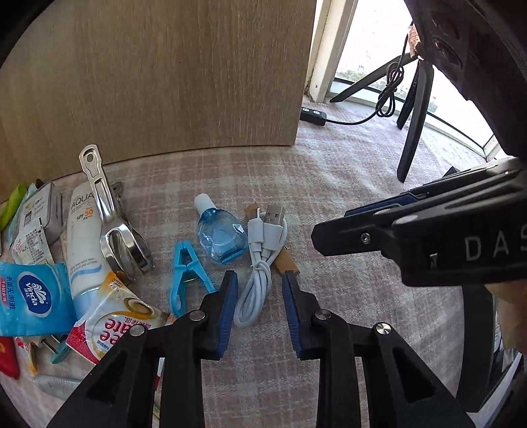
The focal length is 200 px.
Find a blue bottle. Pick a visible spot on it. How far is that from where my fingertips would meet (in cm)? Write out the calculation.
Where the fingertips would meet: at (260, 275), depth ≈ 13.1 cm
Blue bottle: at (221, 235), depth ≈ 13.1 cm
Forward = object depth - fingertip depth = 13.1 - 13.1 = 0.0 cm
Right of the fingertips ≈ -2.5 cm
Down from the fingertips ≈ -2.6 cm
Distance = √(forward² + right² + down²) = √(0.0² + (-2.5)² + (-2.6)²) = 3.6 cm
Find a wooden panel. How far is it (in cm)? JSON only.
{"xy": [158, 76], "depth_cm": 11.7}
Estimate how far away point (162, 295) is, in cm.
12.0
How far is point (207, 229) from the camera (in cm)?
13.3
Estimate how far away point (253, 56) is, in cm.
12.1
